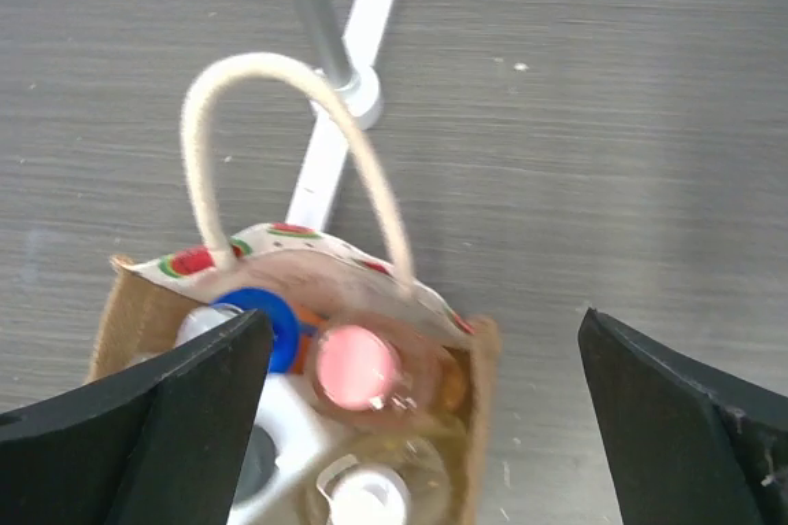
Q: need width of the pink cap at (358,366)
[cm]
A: Somewhere near 3.3 cm.
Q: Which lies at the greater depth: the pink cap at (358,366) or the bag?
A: I think the bag.
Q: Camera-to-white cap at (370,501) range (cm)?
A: Close to 22.0 cm.
